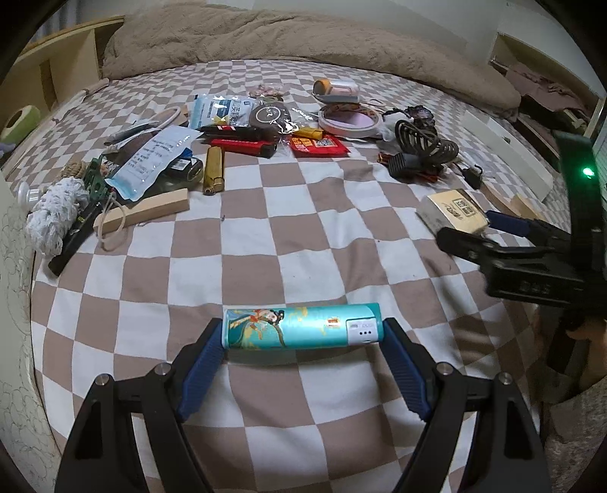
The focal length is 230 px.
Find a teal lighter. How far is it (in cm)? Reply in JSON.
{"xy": [340, 325], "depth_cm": 10.8}
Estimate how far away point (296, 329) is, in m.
0.107
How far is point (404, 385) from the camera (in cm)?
7.9
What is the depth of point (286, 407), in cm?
10.6
